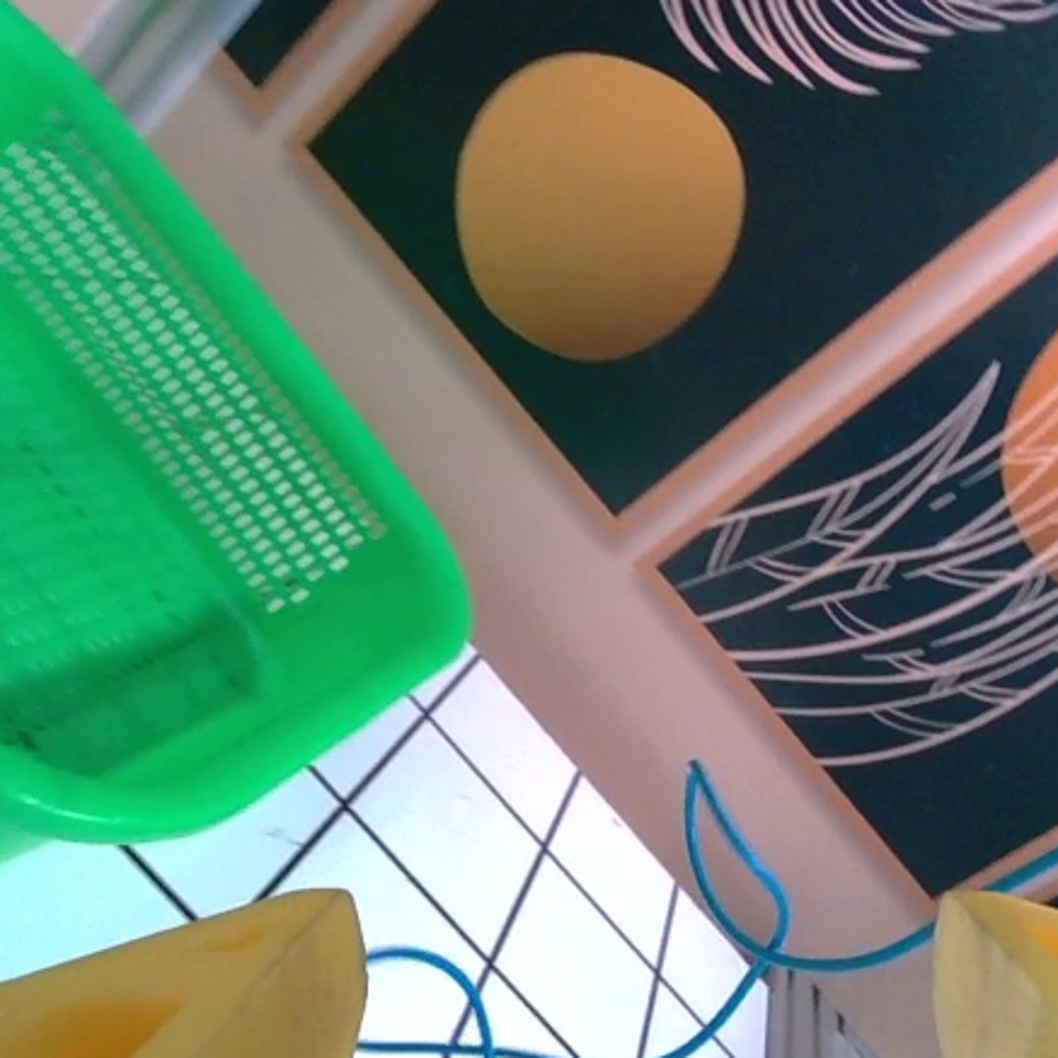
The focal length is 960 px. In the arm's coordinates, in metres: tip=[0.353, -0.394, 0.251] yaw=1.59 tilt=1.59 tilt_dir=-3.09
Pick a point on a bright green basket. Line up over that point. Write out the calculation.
Bright green basket: pixel (158, 570)
Going straight down, the gripper lands: below the image
Gap right in the image: about -0.071 m
Gap up in the image: about 0.311 m
Image right, in the arm's axes = (cos(yaw), sin(yaw)) = (cos(1.59), sin(1.59)) = (-0.019, 1.000)
Image up, in the arm's axes = (-sin(yaw), cos(yaw)) = (-1.000, -0.019)
Move = gap right * image right + gap up * image up = -0.071 * (-0.019, 1.000) + 0.311 * (-1.000, -0.019) = (-0.310, -0.077) m
New position = tip + move = (0.353, -0.394) + (-0.310, -0.077) = (0.043, -0.471) m
Distance to move = sqrt((-0.310)^2 + (-0.077)^2) = 0.319 m
Lined up before moving (within 0.02 m)? 0.319 >= 0.02, so no
